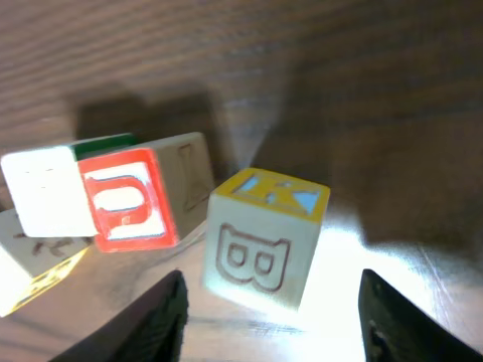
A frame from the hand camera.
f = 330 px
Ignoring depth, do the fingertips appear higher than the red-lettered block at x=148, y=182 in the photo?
no
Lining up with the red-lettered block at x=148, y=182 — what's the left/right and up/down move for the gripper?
left: 3.3 cm, up: 3.3 cm
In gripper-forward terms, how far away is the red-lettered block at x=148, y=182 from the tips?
1.0 cm
